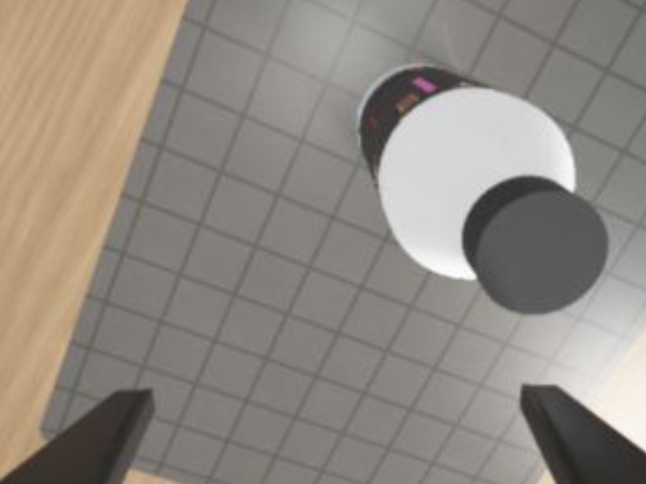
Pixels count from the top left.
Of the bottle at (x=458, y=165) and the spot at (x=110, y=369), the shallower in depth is the bottle at (x=458, y=165).
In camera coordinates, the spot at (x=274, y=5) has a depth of 0.255 m.
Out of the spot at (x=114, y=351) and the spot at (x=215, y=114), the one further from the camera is the spot at (x=114, y=351).
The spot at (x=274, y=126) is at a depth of 0.276 m.
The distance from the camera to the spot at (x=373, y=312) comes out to 0.315 m.
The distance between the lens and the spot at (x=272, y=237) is 0.297 m.
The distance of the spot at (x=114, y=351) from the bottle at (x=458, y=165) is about 0.242 m.
